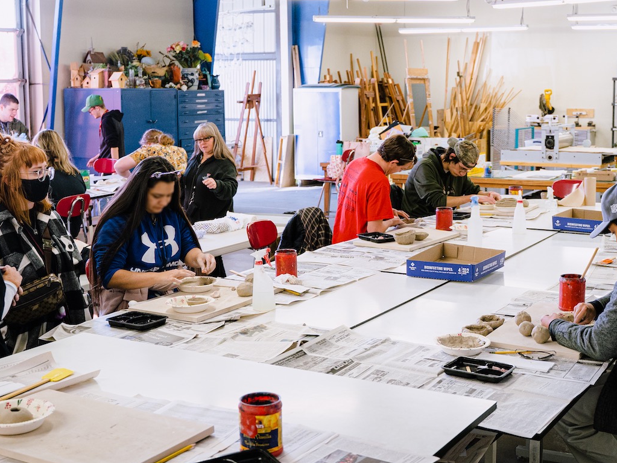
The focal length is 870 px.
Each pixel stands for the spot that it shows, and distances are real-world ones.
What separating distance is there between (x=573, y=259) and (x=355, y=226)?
4.28 feet

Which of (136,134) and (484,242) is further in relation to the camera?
(136,134)

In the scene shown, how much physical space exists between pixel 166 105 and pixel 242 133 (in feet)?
11.3

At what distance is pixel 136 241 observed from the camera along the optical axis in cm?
387

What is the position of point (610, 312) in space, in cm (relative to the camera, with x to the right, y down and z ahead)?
(93, 25, 261)

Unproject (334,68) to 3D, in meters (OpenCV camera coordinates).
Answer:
(0.44, -2.72, 14.57)

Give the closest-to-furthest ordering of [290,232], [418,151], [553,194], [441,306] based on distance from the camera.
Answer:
[441,306]
[290,232]
[553,194]
[418,151]

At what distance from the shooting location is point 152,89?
1129 centimetres

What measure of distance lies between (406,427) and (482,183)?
6.59 m

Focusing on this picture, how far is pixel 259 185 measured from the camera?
568 inches

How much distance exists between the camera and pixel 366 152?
9652 mm

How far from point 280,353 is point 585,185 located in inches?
157

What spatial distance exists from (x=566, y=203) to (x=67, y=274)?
385 centimetres

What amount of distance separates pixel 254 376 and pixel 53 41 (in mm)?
9115

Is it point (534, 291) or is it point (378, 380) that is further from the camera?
point (534, 291)

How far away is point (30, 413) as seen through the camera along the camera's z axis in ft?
6.68

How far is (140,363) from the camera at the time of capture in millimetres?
2661

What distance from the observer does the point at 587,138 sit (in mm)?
12498

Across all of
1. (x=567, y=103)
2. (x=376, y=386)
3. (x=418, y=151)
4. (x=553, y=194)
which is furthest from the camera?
(x=567, y=103)

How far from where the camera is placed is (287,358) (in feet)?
9.02

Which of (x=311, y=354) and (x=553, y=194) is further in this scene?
(x=553, y=194)

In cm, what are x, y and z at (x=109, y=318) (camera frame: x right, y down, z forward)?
(-72, 32, 323)

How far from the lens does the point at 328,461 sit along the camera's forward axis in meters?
1.87
